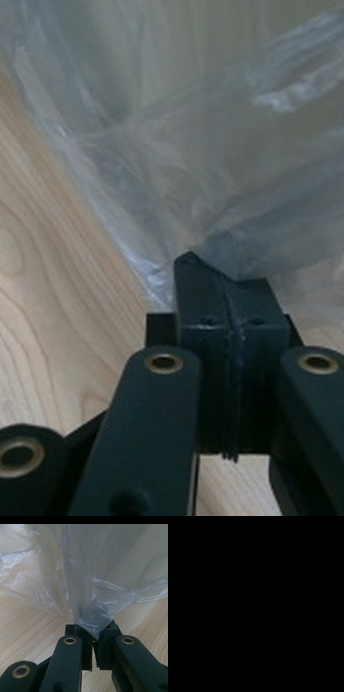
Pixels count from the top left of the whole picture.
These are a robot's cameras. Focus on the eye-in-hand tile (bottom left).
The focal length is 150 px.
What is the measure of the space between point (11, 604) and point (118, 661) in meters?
0.154

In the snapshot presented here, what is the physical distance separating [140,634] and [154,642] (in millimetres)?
14

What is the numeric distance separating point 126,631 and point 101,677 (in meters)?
0.052

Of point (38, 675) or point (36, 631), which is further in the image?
point (36, 631)

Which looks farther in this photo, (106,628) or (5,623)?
(5,623)

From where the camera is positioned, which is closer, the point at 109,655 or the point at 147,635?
the point at 109,655

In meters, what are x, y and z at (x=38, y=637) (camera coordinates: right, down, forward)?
(-0.048, 0.031, 0.158)

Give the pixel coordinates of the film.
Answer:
(93,618)

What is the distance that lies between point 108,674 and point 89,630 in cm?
7.2

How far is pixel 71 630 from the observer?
0.090 m

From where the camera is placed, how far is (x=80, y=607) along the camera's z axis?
0.090m

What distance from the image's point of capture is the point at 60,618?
16.8 centimetres

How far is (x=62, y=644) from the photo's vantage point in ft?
0.233

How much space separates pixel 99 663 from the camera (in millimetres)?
82

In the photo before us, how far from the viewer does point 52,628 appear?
0.164 m

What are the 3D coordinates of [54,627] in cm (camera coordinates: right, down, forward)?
(-3.3, 2.1, 16.4)

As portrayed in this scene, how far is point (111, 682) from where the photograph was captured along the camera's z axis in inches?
5.25

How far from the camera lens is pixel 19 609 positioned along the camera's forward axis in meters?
0.177
